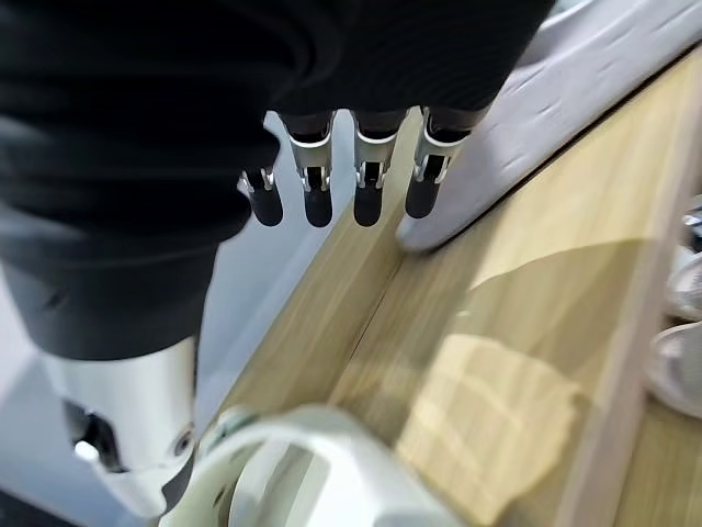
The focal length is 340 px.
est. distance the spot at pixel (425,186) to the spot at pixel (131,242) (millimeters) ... 124
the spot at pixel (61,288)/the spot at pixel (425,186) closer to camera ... spot at pixel (61,288)
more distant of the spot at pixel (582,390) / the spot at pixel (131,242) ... spot at pixel (582,390)
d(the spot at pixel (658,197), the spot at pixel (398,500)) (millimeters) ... 157
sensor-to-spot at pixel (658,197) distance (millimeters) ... 139
